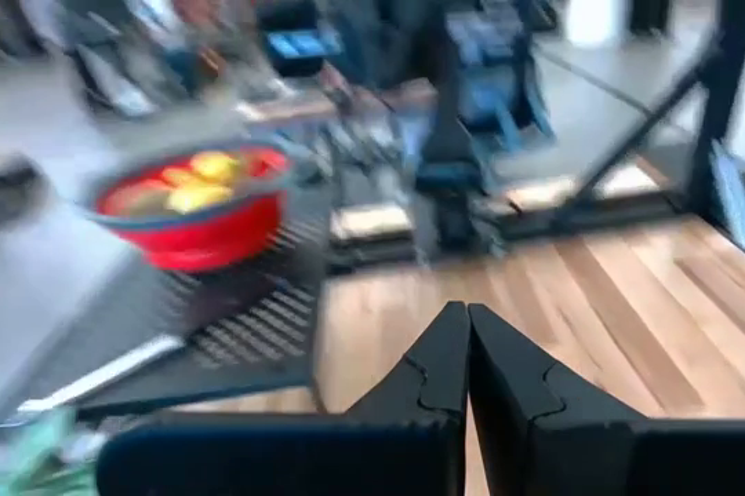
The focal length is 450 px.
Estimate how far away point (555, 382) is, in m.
0.067
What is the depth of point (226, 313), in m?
0.371
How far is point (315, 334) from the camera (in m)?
0.347
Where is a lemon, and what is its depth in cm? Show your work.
Location: (193, 197)
Endpoints: (168, 203), (229, 188)
Span in the image = √((229 − 168)² + (203 − 188)²) = 63 px
Actual span ≈ 5.6 cm
Depth = focal length × actual span ÷ span in the image = 450 × 5.6 ÷ 63 = 40.0 cm
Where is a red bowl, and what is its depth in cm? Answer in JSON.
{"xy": [196, 241], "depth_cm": 40.2}
